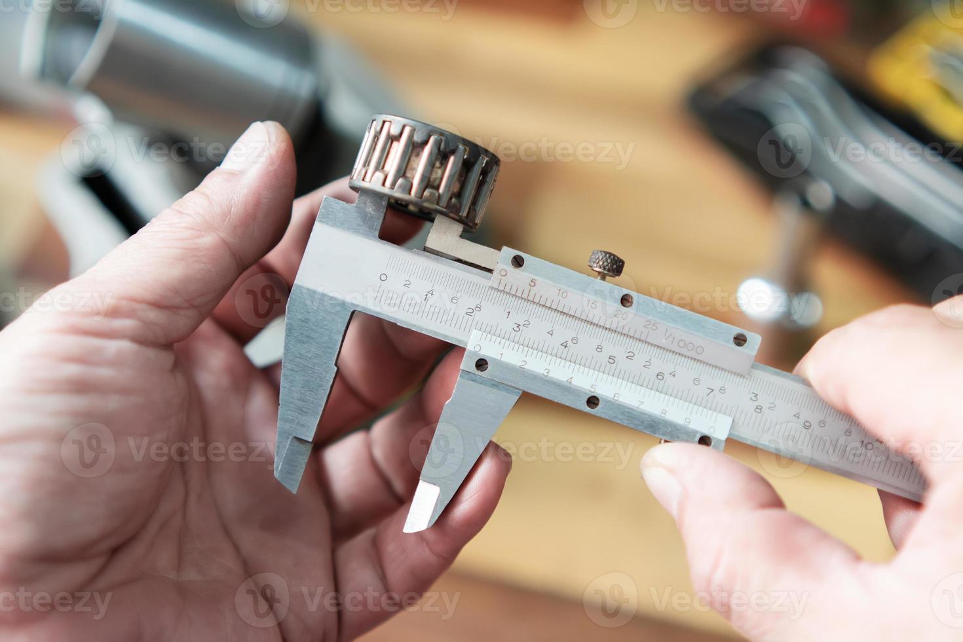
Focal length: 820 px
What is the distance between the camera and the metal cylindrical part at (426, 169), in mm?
151
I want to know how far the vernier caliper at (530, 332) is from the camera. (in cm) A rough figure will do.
16
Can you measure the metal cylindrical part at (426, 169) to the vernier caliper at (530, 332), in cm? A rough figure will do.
4
